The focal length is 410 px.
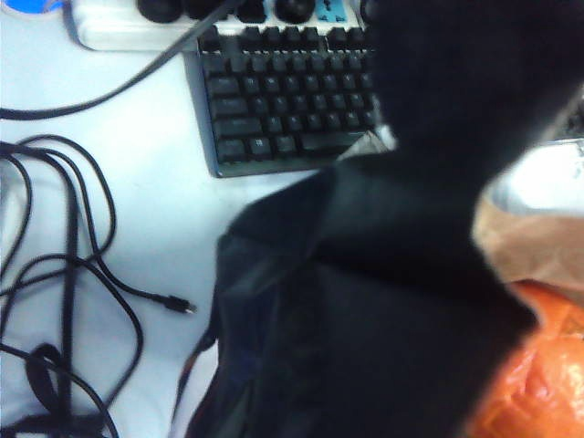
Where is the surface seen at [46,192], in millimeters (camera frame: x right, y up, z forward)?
(-203, 22, 334)

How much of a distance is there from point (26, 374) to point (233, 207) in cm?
19.4

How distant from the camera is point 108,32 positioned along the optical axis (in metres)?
0.36

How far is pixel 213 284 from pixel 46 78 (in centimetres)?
23.0

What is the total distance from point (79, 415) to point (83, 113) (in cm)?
24.2

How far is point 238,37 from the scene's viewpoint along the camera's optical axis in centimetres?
38.7

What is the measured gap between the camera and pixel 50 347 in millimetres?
296

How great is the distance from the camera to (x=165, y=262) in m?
0.34

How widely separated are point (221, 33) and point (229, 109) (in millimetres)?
77

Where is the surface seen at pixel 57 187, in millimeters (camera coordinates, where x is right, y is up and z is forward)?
(-196, 26, 337)

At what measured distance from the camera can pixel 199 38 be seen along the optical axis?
377mm

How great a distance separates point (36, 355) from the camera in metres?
0.29

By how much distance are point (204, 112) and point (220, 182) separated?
2.80 inches

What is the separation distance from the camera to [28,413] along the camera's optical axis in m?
0.29

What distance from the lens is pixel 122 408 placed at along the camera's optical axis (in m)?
0.30

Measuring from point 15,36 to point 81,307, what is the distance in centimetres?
24.8

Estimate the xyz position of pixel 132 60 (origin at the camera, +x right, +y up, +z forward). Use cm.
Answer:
(-15.5, 14.8, 38.6)

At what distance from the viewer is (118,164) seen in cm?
35.6
